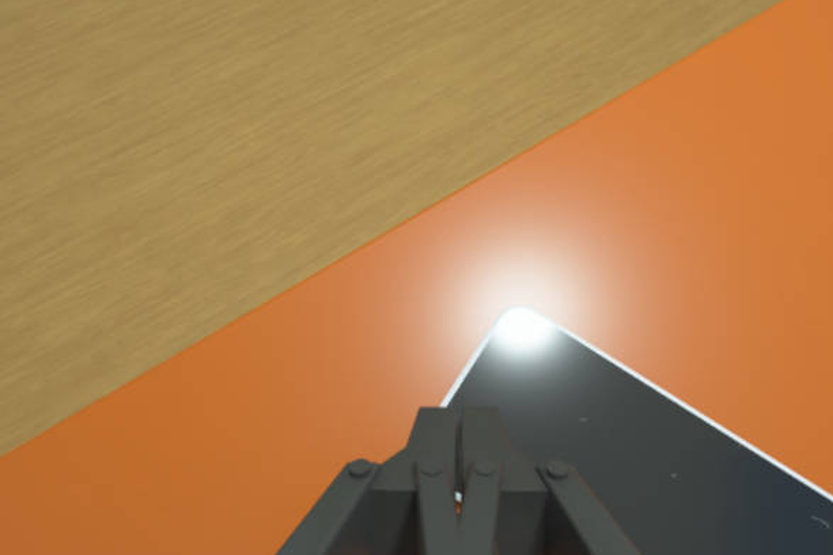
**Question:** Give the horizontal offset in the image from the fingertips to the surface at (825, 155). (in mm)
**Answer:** 172 mm right

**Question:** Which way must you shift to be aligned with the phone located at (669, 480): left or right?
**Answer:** right

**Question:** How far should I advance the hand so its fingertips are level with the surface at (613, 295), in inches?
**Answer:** 3.4 in

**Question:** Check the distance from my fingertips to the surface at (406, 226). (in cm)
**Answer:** 10.8 cm

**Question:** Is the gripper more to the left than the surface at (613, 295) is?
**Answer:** yes

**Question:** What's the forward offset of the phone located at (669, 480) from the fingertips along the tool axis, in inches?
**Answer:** 1.4 in

